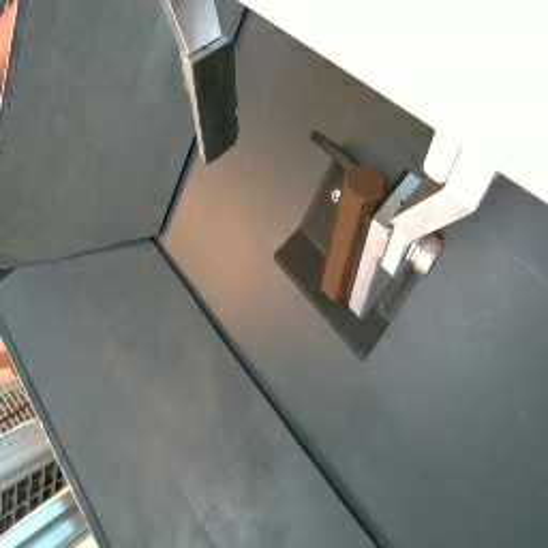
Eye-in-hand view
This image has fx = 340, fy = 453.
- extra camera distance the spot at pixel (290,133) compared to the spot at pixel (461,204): 27.9 centimeters
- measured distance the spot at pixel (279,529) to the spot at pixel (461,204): 34.1 centimeters
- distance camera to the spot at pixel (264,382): 41.1 centimeters
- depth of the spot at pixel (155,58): 38.7 centimeters
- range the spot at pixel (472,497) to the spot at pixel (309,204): 26.1 centimeters
